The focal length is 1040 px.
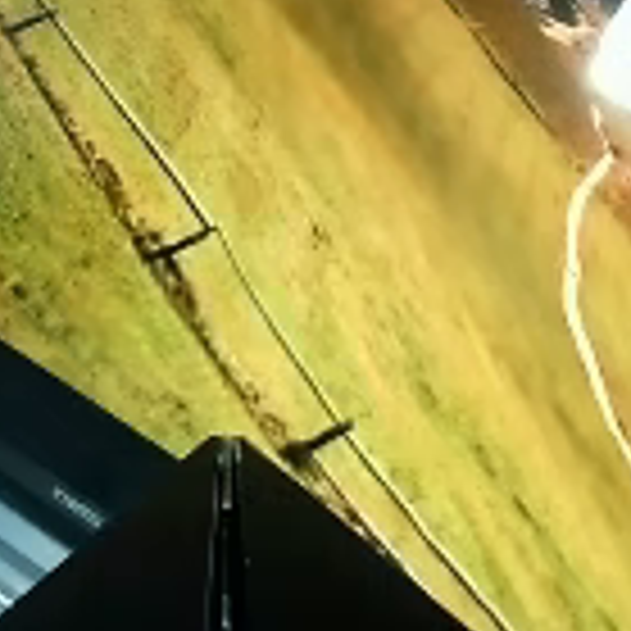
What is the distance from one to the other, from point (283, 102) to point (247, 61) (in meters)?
0.028

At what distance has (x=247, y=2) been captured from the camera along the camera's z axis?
1.672 ft

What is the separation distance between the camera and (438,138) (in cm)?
49.0

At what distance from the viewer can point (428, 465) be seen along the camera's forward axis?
0.477 m

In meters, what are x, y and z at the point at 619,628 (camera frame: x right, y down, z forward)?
(0.130, 0.135, 0.459)

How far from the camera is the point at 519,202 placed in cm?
48.3

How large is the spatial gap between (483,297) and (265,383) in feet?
0.352

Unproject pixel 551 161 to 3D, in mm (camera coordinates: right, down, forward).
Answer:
(106, -69, 483)

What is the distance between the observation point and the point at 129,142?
51.2 cm

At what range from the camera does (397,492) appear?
0.478 meters

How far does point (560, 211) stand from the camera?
0.480 metres

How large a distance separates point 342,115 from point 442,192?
60 millimetres

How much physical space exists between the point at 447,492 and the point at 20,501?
21.2cm

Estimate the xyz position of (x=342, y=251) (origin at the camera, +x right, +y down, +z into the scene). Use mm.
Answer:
(12, -30, 491)

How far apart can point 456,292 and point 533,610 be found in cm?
14.5

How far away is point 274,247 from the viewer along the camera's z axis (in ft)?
1.625

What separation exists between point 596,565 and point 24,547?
0.272 m

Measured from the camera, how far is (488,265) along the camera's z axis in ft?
1.580
